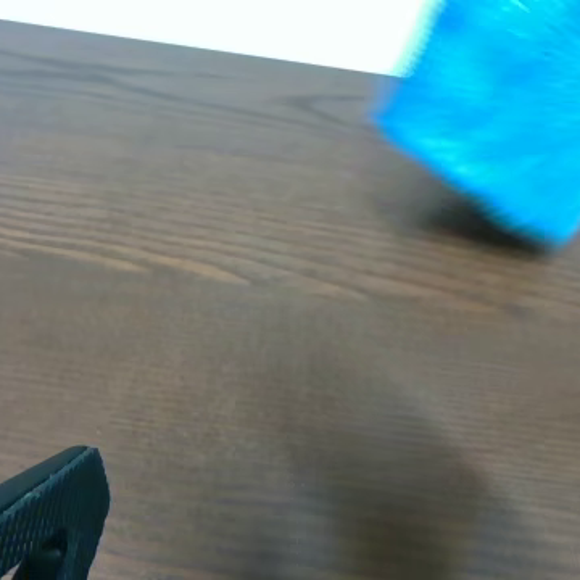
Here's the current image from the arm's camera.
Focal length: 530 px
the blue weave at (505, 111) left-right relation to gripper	Right.
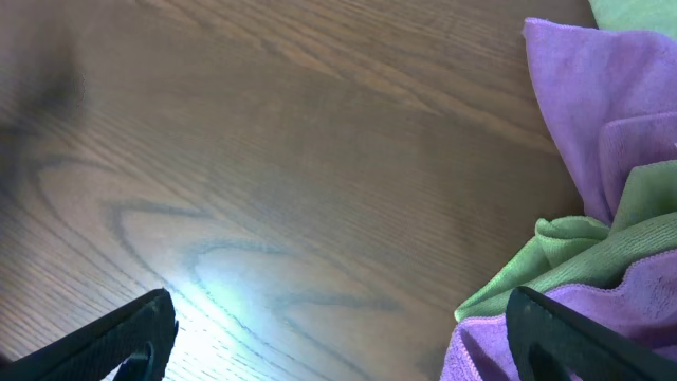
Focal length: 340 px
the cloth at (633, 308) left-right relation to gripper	Right.
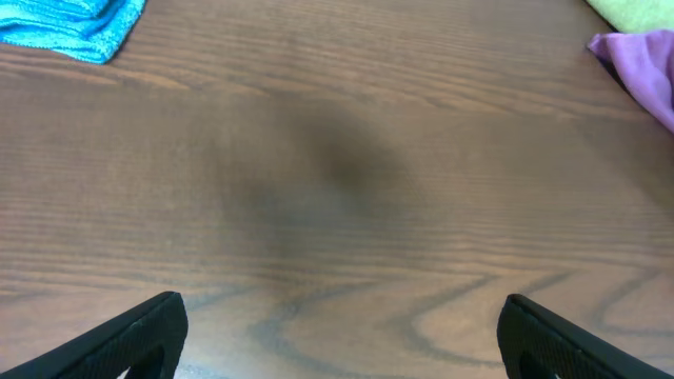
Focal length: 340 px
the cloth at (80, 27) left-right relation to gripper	Left.
